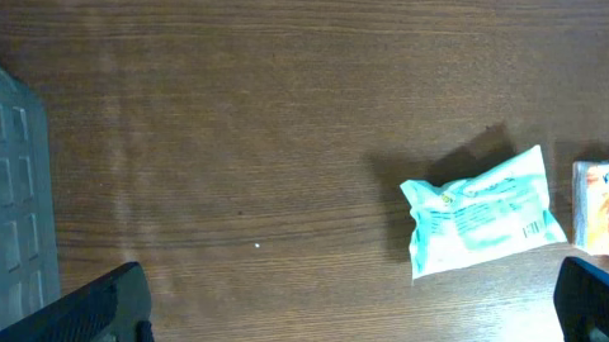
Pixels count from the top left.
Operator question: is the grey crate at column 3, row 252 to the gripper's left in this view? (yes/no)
Yes
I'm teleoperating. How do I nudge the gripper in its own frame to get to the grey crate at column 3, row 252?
Left 199 millimeters, then down 88 millimeters, then forward 108 millimeters
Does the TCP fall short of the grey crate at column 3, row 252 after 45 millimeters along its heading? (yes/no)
Yes
